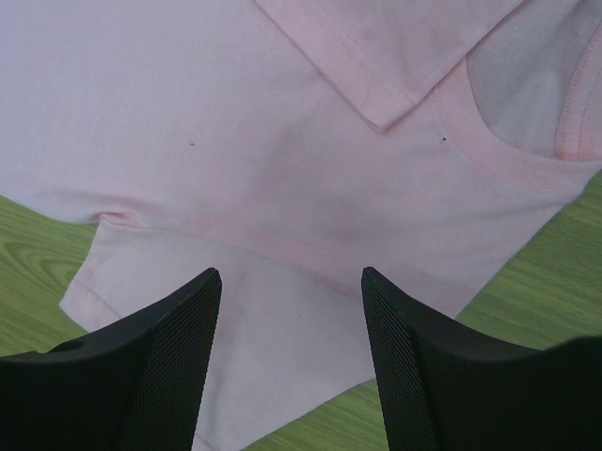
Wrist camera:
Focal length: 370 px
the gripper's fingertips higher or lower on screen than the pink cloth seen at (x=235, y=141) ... Lower.
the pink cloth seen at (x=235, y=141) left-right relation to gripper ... Left.
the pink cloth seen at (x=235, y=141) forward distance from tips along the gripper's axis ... 99 mm.
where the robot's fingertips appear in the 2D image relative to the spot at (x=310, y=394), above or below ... Above.
